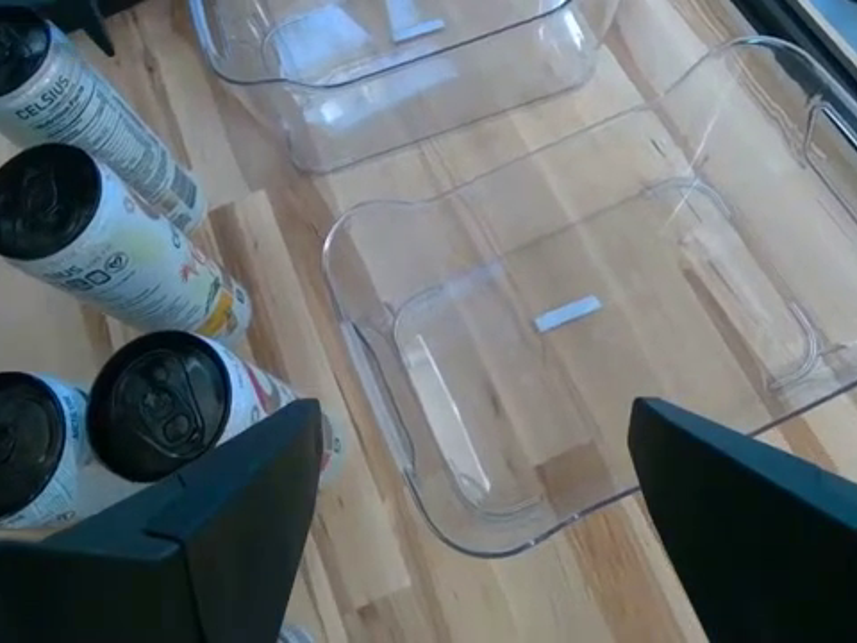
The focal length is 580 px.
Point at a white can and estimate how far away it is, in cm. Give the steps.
Pixel: (8, 454)
Edge pixels: (6, 374), (6, 527)
Size in the image = 527 - 374 = 153 px
Real size ≈ 5.5 cm
Depth = focal length * real size / size in the image = 580 * 5.5 / 153 = 20.8 cm
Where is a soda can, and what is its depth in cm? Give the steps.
Pixel: (181, 395)
Edge pixels: (91, 442), (236, 357)
Size in the image = sqrt((236 - 91)^2 + (442 - 357)^2) = 168 px
Real size ≈ 5.7 cm
Depth = focal length * real size / size in the image = 580 * 5.7 / 168 = 19.7 cm
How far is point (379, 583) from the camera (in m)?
0.321
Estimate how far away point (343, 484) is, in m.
0.341
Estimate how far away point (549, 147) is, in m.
0.395
